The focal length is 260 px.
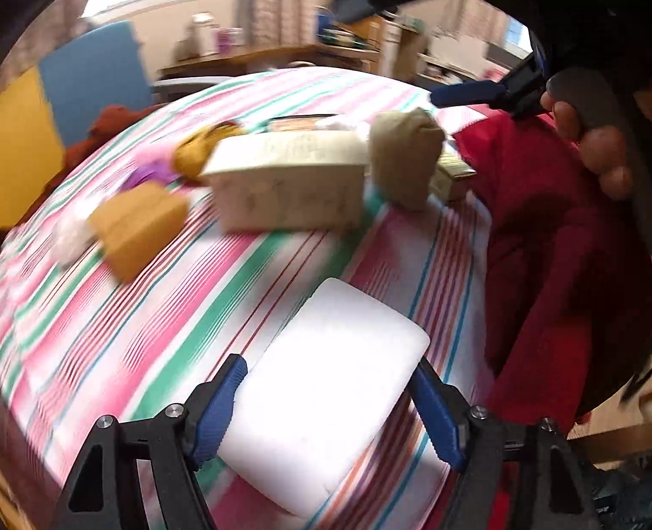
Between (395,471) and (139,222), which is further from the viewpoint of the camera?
(139,222)

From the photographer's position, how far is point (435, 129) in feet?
0.490

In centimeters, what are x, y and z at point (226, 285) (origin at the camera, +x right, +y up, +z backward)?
(-6.2, -1.2, -15.4)

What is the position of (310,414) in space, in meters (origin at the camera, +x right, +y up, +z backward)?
(-0.006, -0.053, -0.083)

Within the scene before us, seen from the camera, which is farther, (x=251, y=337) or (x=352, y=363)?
(x=251, y=337)

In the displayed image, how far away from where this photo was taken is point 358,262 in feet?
0.553

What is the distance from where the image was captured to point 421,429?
0.354 feet

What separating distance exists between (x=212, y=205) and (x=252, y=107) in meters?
0.245

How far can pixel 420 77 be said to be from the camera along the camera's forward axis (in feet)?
6.555

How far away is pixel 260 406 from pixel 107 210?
183 millimetres

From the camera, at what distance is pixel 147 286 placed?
0.488 feet

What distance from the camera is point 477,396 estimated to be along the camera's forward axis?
0.389 feet

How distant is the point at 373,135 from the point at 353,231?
7.2 cm

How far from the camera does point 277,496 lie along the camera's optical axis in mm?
63

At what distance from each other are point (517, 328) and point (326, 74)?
64.3cm

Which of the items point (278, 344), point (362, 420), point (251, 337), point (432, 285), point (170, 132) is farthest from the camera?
point (170, 132)

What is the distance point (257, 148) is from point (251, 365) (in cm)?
13.5

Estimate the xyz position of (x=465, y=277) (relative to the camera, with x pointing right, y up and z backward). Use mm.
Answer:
(98, -7, -167)

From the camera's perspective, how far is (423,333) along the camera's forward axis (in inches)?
4.22

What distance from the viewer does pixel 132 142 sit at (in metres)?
0.287

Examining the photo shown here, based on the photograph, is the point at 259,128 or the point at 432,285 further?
the point at 259,128

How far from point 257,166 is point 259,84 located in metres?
0.429

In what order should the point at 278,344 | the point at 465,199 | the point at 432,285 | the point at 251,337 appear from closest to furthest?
1. the point at 278,344
2. the point at 251,337
3. the point at 432,285
4. the point at 465,199
